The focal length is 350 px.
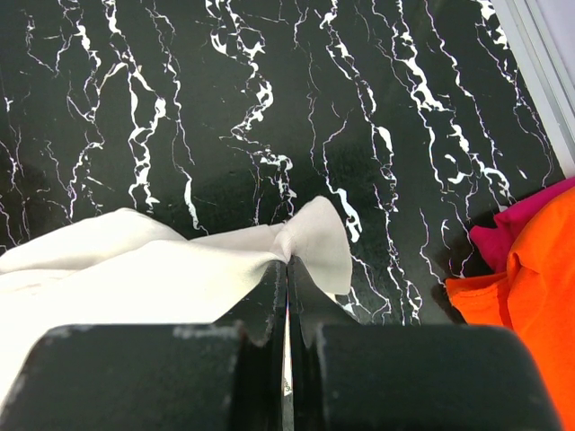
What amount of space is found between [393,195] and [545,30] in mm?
233

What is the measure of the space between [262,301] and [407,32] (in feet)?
1.169

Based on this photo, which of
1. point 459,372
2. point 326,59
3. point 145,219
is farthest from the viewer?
point 326,59

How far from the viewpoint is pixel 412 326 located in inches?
1.36

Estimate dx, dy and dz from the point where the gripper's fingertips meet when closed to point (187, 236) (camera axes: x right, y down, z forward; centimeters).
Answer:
(-9.7, -0.3, 18.5)

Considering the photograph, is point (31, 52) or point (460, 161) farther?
point (31, 52)

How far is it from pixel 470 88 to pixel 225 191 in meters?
0.261

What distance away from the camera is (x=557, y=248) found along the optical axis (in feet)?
0.873

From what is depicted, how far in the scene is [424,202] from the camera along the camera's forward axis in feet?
1.085

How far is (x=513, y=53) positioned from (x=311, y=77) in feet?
0.666

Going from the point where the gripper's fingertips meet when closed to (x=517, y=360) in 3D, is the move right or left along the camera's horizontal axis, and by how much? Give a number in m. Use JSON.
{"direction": "right", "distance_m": 0.023}

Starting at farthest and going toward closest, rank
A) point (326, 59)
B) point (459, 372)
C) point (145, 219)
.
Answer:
1. point (326, 59)
2. point (145, 219)
3. point (459, 372)

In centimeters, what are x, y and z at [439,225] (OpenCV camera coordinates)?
(13.9, 0.6, 32.7)

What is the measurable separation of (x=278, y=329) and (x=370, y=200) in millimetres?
270

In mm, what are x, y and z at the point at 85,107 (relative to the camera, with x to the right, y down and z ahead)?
(-209, -114, 355)

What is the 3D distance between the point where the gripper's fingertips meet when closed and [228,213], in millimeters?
197

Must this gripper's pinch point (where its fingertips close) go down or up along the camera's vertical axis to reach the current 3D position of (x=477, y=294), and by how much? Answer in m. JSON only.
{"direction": "down", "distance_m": 0.041}

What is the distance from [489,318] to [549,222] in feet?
0.287

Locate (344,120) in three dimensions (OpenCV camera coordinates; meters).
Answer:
(0.052, -0.096, 0.344)

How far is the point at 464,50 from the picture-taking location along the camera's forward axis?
34.9 centimetres

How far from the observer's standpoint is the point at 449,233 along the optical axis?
326 mm

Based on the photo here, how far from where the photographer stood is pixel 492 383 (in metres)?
0.031

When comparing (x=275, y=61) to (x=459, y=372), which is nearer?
(x=459, y=372)

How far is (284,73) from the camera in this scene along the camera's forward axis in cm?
35.2

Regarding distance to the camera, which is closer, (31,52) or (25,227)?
(25,227)

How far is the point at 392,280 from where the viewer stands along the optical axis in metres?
0.323

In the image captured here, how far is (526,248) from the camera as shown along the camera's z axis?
24.6cm
